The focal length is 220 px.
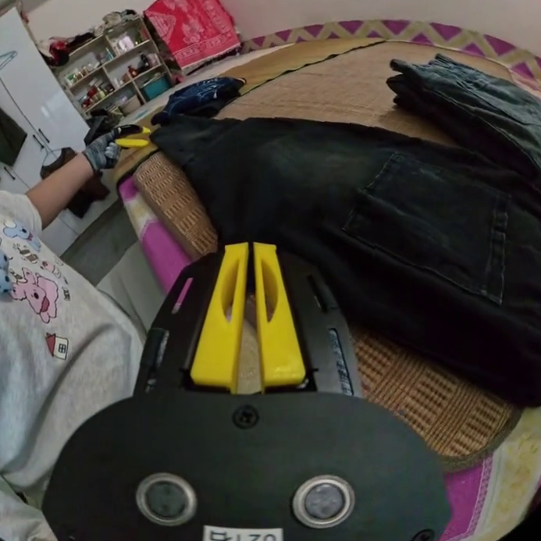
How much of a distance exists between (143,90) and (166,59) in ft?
1.66

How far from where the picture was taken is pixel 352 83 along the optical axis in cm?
53.7

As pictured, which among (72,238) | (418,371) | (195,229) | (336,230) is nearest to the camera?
(418,371)

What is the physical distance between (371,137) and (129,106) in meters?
3.07

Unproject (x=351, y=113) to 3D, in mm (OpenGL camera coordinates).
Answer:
(204, 367, -429)

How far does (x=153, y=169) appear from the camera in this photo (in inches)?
21.42

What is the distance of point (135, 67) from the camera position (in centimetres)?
170.8

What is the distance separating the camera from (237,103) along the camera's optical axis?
0.66 metres

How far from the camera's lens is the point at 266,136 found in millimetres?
431

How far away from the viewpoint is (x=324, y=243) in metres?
0.26

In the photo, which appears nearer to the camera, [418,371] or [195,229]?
[418,371]

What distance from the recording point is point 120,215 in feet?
6.88

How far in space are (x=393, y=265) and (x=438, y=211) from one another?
0.11 meters

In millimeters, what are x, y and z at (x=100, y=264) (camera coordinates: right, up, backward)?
(-1697, 21, -1823)

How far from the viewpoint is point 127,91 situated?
72.95 inches

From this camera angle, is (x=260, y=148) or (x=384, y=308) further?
(x=260, y=148)

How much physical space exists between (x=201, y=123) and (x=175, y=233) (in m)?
0.47

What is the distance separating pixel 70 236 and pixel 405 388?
3258 mm

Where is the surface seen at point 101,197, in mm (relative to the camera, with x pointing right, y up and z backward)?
(-1963, 809, -2008)

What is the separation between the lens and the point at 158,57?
67.67 inches

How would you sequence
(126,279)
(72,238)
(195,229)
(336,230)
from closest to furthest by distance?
(336,230), (195,229), (126,279), (72,238)

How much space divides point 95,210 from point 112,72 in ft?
6.04

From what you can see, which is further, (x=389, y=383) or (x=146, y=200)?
(x=146, y=200)
